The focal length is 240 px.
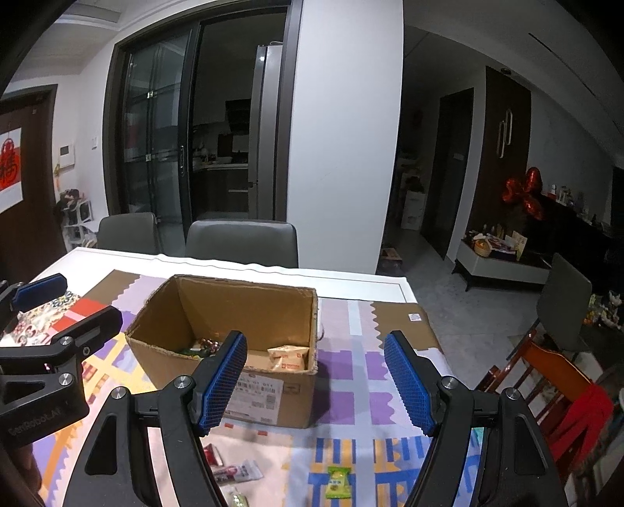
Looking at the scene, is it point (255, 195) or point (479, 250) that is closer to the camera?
point (255, 195)

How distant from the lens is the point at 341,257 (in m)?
1.532

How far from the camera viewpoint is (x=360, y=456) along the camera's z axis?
252 millimetres

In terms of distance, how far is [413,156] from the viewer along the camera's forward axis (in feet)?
11.112

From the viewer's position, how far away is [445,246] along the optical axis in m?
2.589

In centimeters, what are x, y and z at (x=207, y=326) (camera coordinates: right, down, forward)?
(-18.9, 10.1, 38.4)

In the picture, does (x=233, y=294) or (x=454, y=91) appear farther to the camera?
(x=454, y=91)

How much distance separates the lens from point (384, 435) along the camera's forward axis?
11.05 inches

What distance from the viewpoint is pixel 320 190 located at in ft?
4.374

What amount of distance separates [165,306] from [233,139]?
12.312 feet

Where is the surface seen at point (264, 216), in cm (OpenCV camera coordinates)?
(-35.4, -35.9, 160.3)

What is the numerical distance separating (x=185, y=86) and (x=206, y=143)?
248.9 centimetres

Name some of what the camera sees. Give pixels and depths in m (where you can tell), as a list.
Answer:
- beige snack packet [289, 357]: 0.346 m
- green packet [337, 482]
- dark bar wrapper [236, 474]
- open cardboard box [273, 398]: 0.237 m

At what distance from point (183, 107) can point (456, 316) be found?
2.557 m

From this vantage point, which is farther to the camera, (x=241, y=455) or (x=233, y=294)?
(x=233, y=294)

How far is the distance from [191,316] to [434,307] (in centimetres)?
187.4

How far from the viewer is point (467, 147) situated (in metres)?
2.006

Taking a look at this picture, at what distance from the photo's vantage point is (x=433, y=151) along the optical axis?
9.473ft
